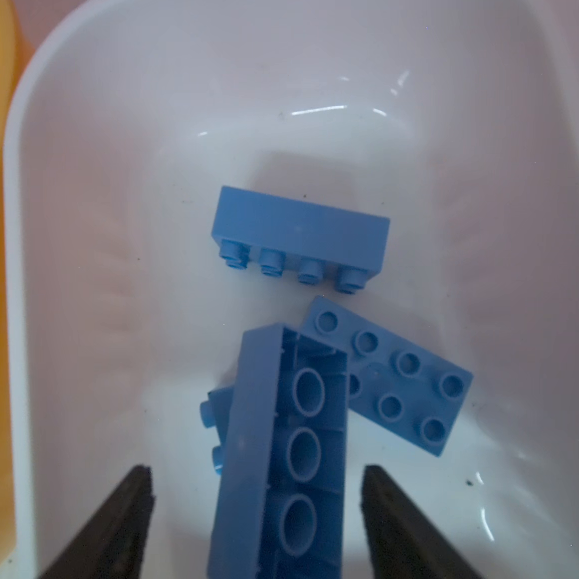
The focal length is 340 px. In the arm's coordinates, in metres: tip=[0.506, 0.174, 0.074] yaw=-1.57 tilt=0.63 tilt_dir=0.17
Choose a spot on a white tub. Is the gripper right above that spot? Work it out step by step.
White tub: pixel (399, 105)
Where the gripper would land: (247, 485)
Error right in the picture ≈ 0.063 m
Error up in the picture ≈ 0.134 m
Picture right, in the arm's axes = (cos(yaw), sin(yaw)) = (cos(-1.57), sin(-1.57)) = (0.001, -1.000)
Picture up, in the arm's axes = (-sin(yaw), cos(yaw)) = (1.000, 0.001)
Move = error right × picture right + error up × picture up = 0.063 × (0.001, -1.000) + 0.134 × (1.000, 0.001) = (0.134, -0.063) m
Goal = tip + move = (0.506, 0.174) + (0.134, -0.063) = (0.640, 0.111) m
Length of the move = √(0.134² + (-0.063)²) = 0.148 m
Lined up (within 0.02 m)? 0.148 ≥ 0.02, so no
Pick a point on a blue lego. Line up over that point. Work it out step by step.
Blue lego: pixel (252, 548)
Where the gripper would land: (247, 485)
Error right in the picture ≈ 0.003 m
Error up in the picture ≈ -0.008 m
Picture right, in the arm's axes = (cos(yaw), sin(yaw)) = (cos(-1.57), sin(-1.57)) = (0.001, -1.000)
Picture up, in the arm's axes = (-sin(yaw), cos(yaw)) = (1.000, 0.001)
Move = error right × picture right + error up × picture up = 0.003 × (0.001, -1.000) + (-0.008) × (1.000, 0.001) = (-0.008, -0.003) m
Goal = tip + move = (0.506, 0.174) + (-0.008, -0.003) = (0.498, 0.171) m
Length of the move = √((-0.008)² + (-0.003)²) = 0.009 m
Lined up to begin with (within 0.02 m)? 0.009 < 0.02, so yes
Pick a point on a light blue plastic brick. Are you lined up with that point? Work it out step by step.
Light blue plastic brick: pixel (319, 240)
Where the gripper would land: (247, 485)
Error right in the picture ≈ 0.024 m
Error up in the picture ≈ 0.072 m
Picture right, in the arm's axes = (cos(yaw), sin(yaw)) = (cos(-1.57), sin(-1.57)) = (0.001, -1.000)
Picture up, in the arm's axes = (-sin(yaw), cos(yaw)) = (1.000, 0.001)
Move = error right × picture right + error up × picture up = 0.024 × (0.001, -1.000) + 0.072 × (1.000, 0.001) = (0.072, -0.024) m
Goal = tip + move = (0.506, 0.174) + (0.072, -0.024) = (0.578, 0.150) m
Length of the move = √(0.072² + (-0.024)²) = 0.076 m
Lined up (within 0.02 m)? 0.076 ≥ 0.02, so no
